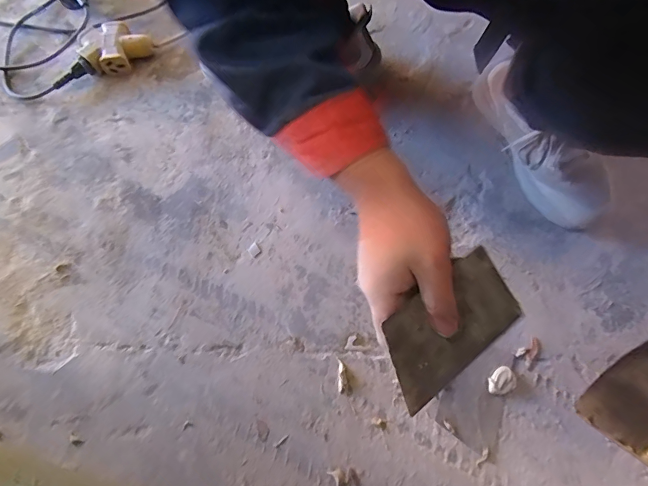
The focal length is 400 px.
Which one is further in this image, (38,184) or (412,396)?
(38,184)

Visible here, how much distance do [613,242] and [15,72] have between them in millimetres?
996

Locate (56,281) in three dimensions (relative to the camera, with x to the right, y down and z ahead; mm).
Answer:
(-375, 54, 539)

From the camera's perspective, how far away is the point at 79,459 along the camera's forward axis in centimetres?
45.7

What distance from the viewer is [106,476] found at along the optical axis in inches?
17.76

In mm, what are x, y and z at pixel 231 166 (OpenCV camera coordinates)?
(-145, -120, 618)

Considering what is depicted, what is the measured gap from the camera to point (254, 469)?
1.526 feet

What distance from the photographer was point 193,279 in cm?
55.0

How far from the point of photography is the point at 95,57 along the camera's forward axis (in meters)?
0.646

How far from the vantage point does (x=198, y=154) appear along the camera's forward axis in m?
0.624

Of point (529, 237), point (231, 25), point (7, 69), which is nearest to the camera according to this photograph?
point (231, 25)

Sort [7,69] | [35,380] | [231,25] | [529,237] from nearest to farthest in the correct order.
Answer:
[231,25], [35,380], [529,237], [7,69]

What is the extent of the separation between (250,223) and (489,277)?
0.351 meters

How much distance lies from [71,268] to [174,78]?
363mm

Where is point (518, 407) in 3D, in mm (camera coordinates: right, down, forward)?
(240, 203, 510)

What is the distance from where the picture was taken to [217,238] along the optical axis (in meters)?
0.573

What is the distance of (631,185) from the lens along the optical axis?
608mm

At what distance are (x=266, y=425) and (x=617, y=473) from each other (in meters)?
0.419

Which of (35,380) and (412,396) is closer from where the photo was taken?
(412,396)

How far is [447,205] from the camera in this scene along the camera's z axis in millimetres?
606

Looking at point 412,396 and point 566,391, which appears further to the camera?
point 566,391

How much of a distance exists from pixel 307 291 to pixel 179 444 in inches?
9.58

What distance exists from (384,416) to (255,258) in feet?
0.869
